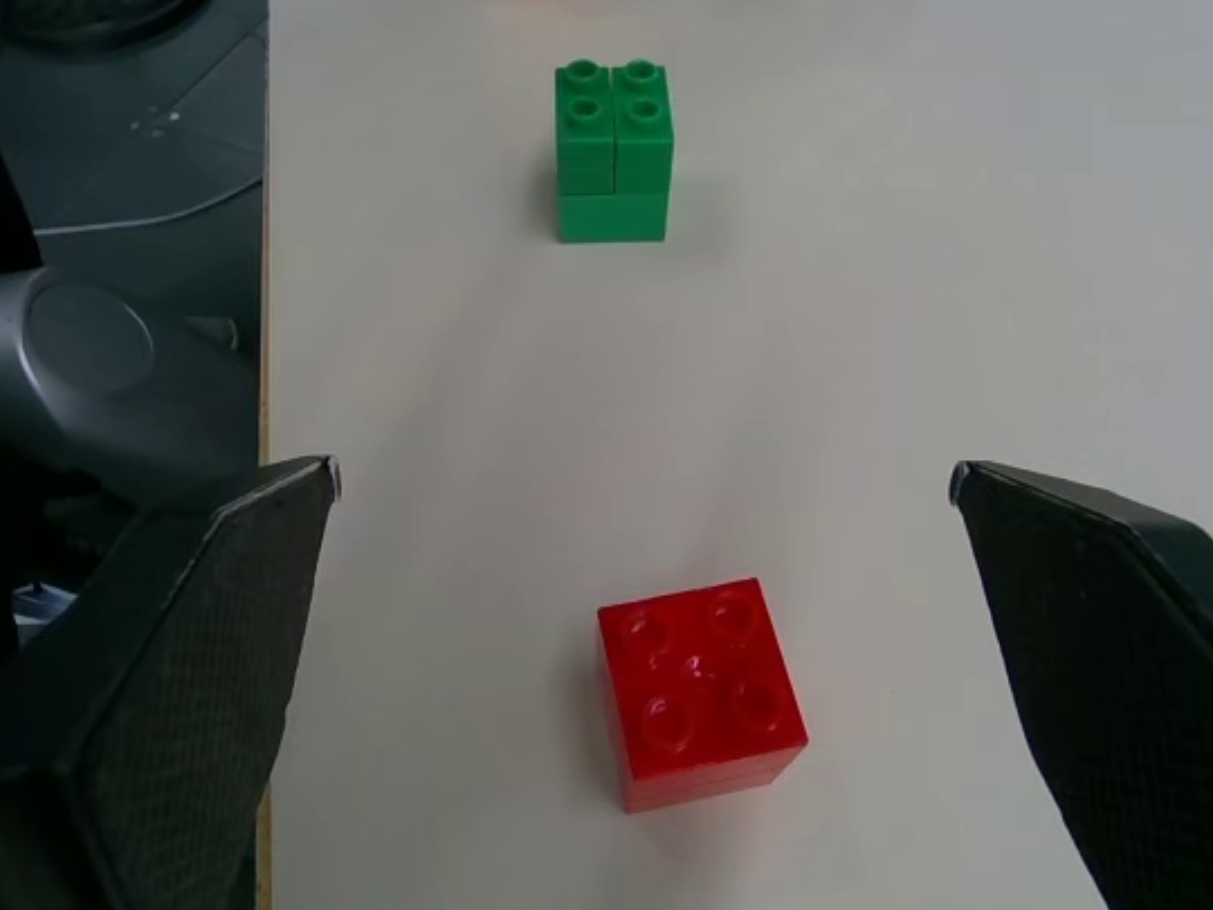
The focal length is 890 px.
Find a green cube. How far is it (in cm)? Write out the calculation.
Position in the image: (641, 86)
Edges: (641, 59), (644, 192)
Apparent size = √((644 - 641)² + (192 - 59)²) = 133 px
Physical size ≈ 3.4 cm
Depth = focal length · physical size / apparent size = 890 · 3.4 / 133 = 22.8 cm
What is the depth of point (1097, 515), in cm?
7.6
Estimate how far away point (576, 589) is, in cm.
19.5
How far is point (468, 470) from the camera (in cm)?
21.3
